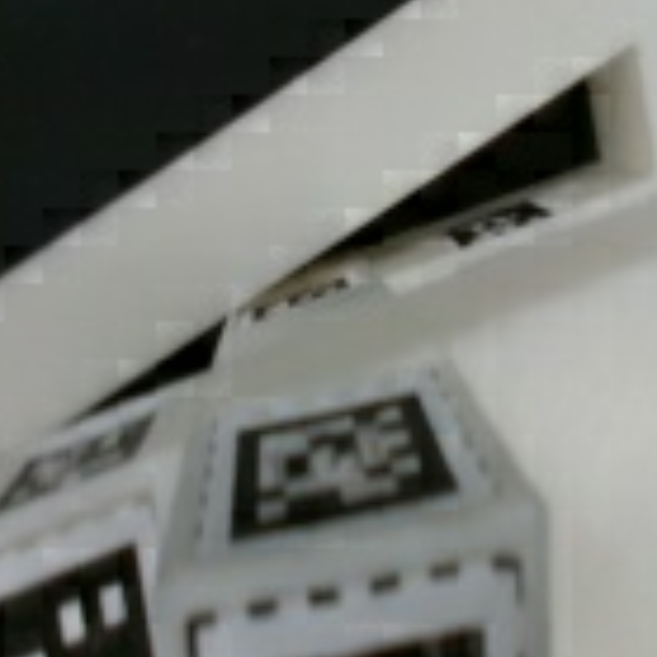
Prompt: The spot at pixel <210, 158> or the spot at pixel <35, 508>, which one's closer?
Response: spot at pixel <35, 508>

Prompt: Need the farther of the spot at pixel <77, 115> and the spot at pixel <631, 304> from the camera.
Response: spot at pixel <77, 115>

Prompt: Report the depth value at the spot at pixel <63, 371>. [cm] Round it.
Response: 15

Prompt: From where this photo was taken, how far away is the spot at pixel <631, 451>, in cm? Round it.
Response: 10

Prompt: How far apart are the spot at pixel <35, 508> and the spot at pixel <210, 158> in real space, point to point, in cm? Round it.
Response: 7

